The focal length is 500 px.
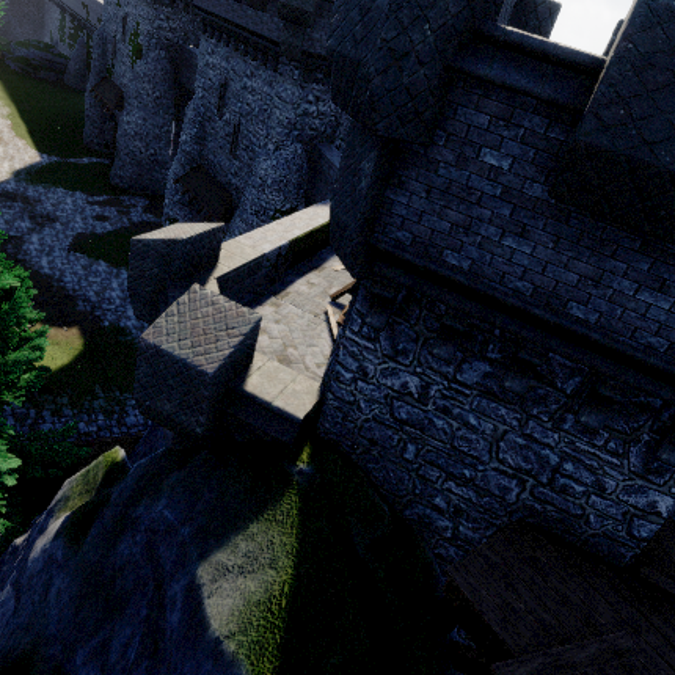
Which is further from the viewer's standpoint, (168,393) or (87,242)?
(87,242)

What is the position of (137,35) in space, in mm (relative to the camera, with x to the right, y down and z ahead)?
(-13866, -21191, 34572)

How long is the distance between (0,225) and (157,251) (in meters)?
26.0

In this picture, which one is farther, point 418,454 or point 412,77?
point 418,454

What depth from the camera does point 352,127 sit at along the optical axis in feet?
19.1

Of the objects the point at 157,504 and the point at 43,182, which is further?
the point at 43,182

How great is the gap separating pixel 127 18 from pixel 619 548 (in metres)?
43.1

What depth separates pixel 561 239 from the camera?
503cm

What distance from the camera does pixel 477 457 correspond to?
725cm

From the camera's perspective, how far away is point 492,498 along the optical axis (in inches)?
293

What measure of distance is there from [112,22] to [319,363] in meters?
40.9

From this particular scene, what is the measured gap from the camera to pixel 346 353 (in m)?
7.48

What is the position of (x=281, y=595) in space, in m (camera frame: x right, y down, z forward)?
(-0.66, 3.23, 6.82)

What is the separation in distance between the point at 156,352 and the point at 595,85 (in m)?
6.81

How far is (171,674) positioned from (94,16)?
61.7 m

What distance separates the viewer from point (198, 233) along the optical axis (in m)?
10.3

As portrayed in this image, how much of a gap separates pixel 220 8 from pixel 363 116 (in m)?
24.0

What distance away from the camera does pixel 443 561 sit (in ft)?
27.5

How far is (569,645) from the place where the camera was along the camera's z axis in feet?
19.4

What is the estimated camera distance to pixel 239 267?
11675 millimetres

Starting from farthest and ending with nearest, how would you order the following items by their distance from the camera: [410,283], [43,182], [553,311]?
[43,182]
[410,283]
[553,311]

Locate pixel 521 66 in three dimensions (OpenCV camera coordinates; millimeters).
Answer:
(1799, -2640, 4512)

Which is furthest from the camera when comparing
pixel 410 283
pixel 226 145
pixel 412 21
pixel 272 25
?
pixel 226 145
